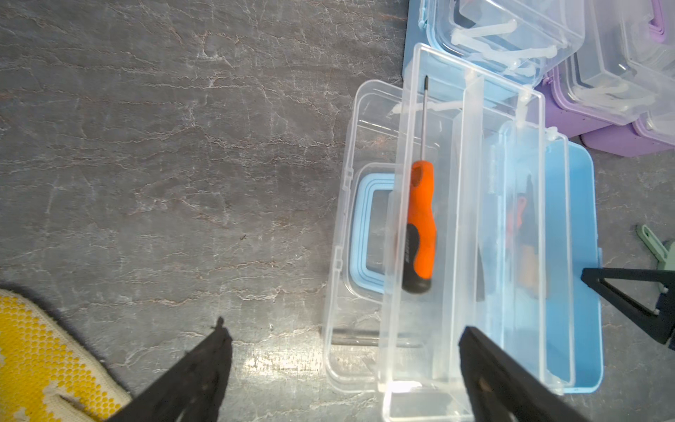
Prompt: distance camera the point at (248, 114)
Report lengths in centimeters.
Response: 25.6 cm.

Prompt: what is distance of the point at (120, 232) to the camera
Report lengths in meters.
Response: 0.212 m.

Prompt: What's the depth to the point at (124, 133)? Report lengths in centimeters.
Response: 22.2 cm.

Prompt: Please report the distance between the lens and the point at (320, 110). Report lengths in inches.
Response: 11.0 in.

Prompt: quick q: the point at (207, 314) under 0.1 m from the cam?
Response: No.

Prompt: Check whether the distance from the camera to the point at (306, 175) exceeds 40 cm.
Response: No.

